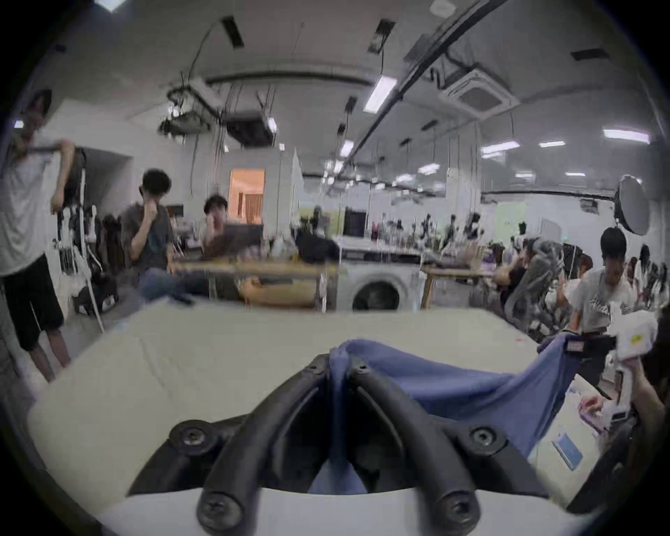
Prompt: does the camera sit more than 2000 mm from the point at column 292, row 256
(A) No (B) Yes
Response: (A) No

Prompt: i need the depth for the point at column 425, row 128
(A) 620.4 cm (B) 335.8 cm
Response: (A) 620.4 cm

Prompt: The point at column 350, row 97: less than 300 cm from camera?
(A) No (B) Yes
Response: (A) No

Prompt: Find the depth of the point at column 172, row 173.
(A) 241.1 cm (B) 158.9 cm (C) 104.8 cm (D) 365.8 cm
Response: (D) 365.8 cm

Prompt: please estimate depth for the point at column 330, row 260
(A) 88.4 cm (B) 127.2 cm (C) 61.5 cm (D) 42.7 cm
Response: (B) 127.2 cm

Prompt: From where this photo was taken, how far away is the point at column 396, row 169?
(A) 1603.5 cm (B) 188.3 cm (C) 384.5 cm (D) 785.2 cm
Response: (D) 785.2 cm

